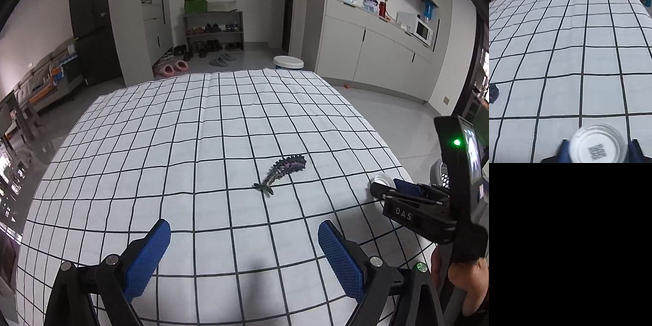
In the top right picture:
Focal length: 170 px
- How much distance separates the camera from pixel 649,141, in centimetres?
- The z-distance from the camera to pixel 649,141 is 11.3 centimetres.
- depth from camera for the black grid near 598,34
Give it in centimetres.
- The range from the camera to the black grid near 598,34 is 21.4 centimetres.
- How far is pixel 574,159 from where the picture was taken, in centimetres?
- In camera coordinates, pixel 574,159 has a depth of 11.1 centimetres.
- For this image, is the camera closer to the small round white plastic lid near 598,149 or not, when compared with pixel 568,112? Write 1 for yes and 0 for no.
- 1
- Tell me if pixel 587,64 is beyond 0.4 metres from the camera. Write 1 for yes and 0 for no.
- 0
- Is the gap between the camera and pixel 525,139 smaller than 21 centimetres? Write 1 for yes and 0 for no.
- 1
